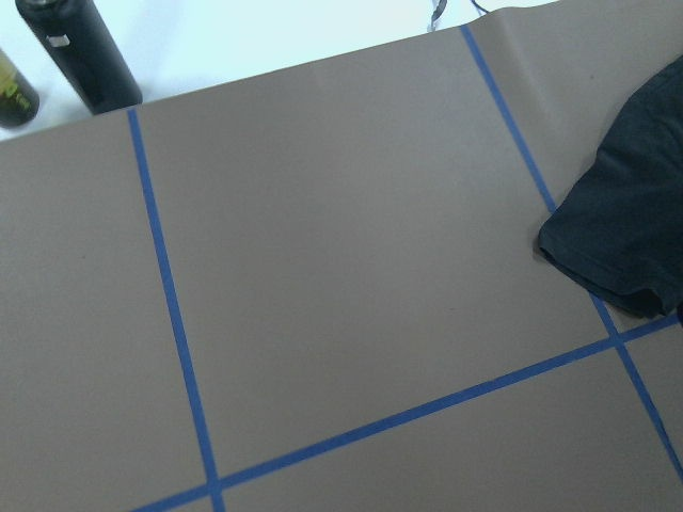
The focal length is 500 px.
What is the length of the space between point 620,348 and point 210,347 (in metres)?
0.40

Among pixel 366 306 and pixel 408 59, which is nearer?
pixel 366 306

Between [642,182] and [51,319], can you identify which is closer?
[51,319]

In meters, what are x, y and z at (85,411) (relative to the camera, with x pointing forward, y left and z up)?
(0.448, 0.232, -0.138)

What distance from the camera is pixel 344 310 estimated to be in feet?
1.60

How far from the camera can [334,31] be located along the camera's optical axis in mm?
719

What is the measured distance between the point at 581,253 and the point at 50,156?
0.57 metres

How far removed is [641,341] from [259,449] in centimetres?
38.1

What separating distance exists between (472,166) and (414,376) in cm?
23.6

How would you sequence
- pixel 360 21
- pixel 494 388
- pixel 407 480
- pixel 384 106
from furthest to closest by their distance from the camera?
1. pixel 360 21
2. pixel 384 106
3. pixel 494 388
4. pixel 407 480

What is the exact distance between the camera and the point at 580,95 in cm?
57.6

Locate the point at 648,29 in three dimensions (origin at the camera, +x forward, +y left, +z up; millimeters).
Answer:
(610, -379, 284)

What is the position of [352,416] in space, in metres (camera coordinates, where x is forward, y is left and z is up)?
(0.455, -0.010, -0.145)

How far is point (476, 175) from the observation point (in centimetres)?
53.9

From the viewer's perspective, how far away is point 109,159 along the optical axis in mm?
531

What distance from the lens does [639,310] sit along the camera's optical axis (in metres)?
0.49

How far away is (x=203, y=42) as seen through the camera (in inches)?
27.72

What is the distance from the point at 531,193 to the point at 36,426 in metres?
0.53

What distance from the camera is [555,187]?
53.7cm

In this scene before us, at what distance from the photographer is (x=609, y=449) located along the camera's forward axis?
45.3 centimetres

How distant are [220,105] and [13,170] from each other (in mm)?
228

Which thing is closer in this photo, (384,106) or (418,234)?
(418,234)

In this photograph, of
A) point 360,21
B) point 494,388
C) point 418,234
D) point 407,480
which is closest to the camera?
point 407,480
